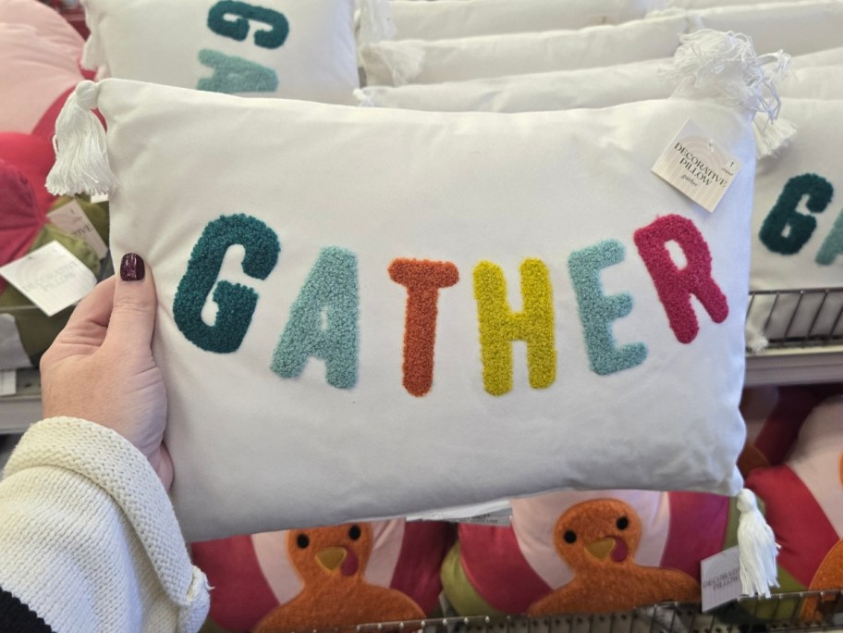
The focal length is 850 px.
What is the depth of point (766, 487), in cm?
65.7
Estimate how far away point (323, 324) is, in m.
0.447
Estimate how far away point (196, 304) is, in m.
0.447
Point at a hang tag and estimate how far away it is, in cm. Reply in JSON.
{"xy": [697, 167], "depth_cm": 46.7}
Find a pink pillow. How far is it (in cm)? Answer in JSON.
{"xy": [592, 552], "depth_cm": 62.0}
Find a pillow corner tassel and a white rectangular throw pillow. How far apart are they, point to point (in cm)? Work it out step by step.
Pillow corner tassel: at (735, 80), depth ≈ 47.4 cm
White rectangular throw pillow: at (427, 296), depth ≈ 45.1 cm
Gap across the image ≈ 20.9 cm
Depth gap = 47.4 − 45.1 = 2.3 cm
Straight-line distance = √(gap across the image² + depth gap²) = √(20.9² + 2.3²) = 21.0 cm
